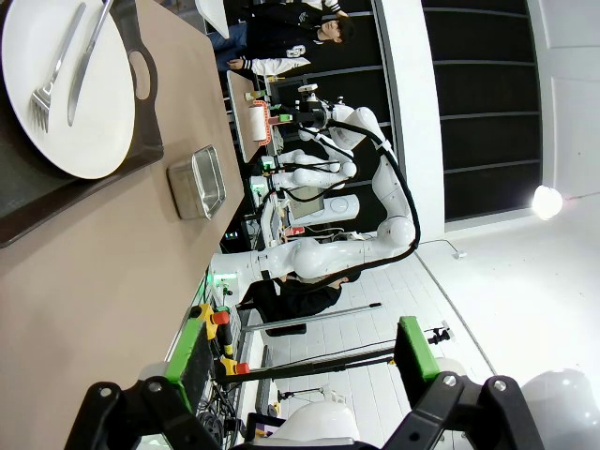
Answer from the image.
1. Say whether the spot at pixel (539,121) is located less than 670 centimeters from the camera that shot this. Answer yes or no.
yes
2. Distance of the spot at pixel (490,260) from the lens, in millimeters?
about 4042 millimeters
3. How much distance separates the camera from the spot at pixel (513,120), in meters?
about 4.41 meters
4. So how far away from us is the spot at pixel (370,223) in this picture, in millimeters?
about 5465 millimeters
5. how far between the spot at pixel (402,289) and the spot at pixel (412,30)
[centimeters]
about 356 centimeters
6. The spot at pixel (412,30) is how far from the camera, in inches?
about 160 inches
